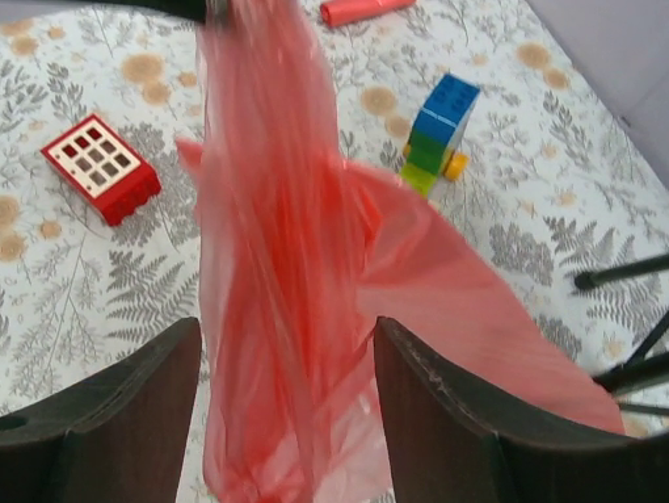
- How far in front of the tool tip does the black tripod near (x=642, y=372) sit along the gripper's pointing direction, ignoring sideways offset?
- 5.1cm.
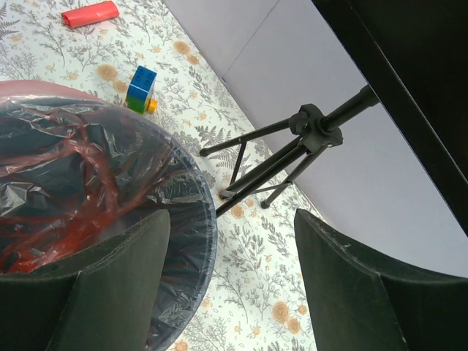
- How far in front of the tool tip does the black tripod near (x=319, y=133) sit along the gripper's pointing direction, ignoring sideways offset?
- 17.4cm.
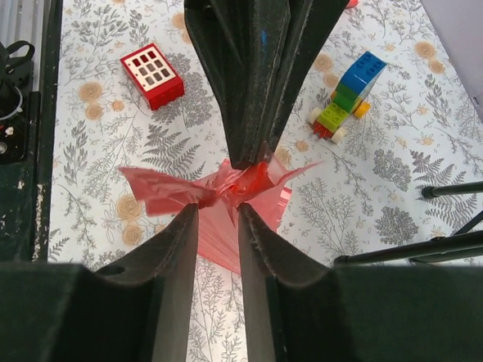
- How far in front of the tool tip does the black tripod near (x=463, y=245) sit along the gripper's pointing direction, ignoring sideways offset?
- 4.7cm.
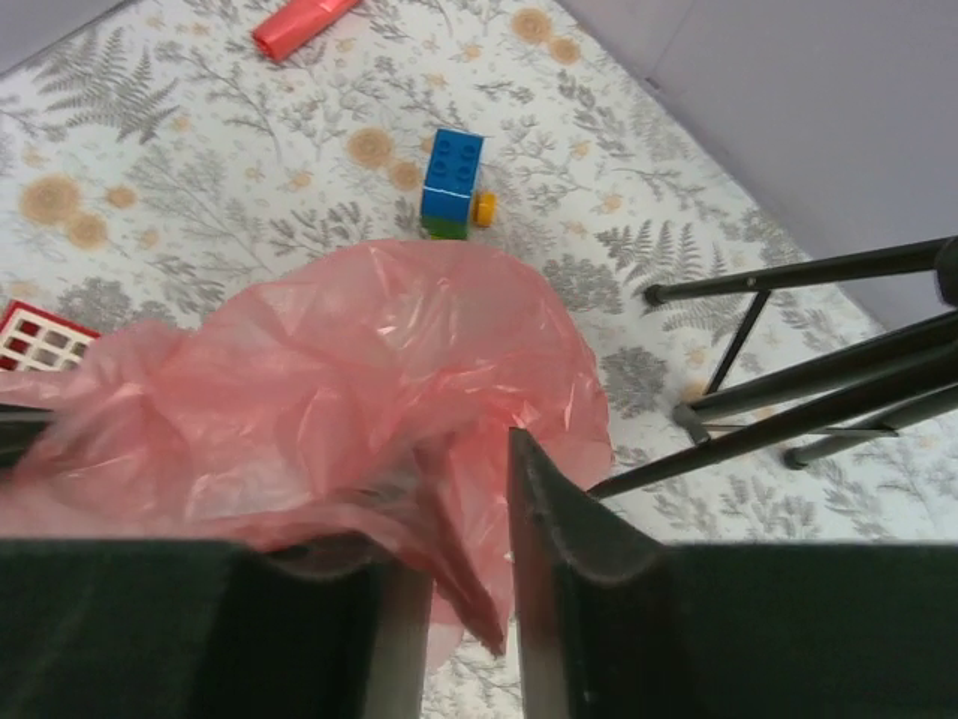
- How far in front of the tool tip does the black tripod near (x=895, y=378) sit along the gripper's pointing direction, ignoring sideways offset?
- 5.9cm.
